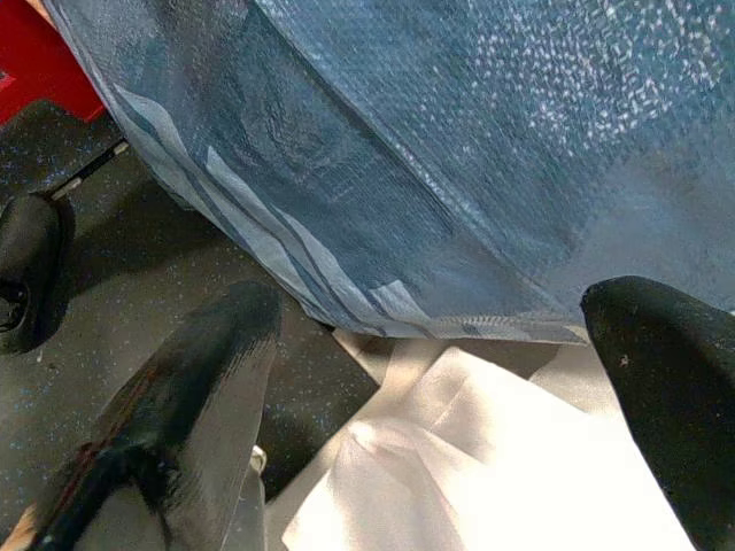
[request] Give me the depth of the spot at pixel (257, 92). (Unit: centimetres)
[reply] About 18 centimetres from the camera.
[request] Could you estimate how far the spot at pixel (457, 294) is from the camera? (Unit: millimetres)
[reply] 218 millimetres from the camera.
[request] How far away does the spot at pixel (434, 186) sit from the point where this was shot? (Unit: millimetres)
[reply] Looks like 163 millimetres.
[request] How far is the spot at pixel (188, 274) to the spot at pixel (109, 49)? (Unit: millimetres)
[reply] Roughly 364 millimetres.
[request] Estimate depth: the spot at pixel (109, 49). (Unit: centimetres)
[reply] It's roughly 25 centimetres from the lens.
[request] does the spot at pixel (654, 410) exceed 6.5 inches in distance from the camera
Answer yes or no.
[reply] no
